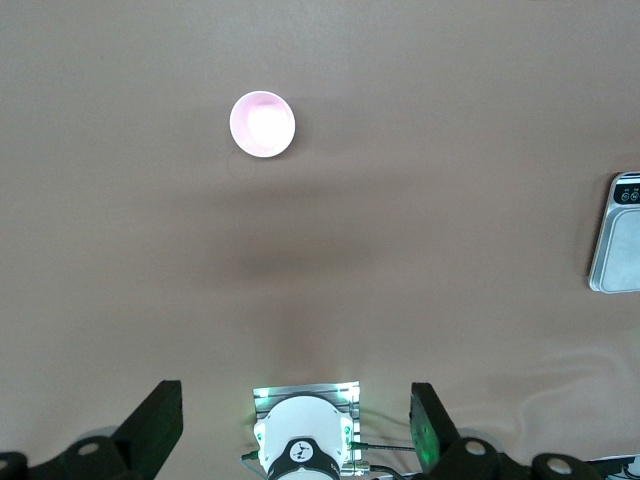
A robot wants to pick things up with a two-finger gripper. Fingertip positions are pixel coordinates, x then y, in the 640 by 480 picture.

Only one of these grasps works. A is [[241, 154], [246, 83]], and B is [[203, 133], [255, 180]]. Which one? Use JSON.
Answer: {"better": "A", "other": "misses"}

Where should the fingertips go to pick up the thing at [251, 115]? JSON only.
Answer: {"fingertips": [[232, 104], [283, 153]]}

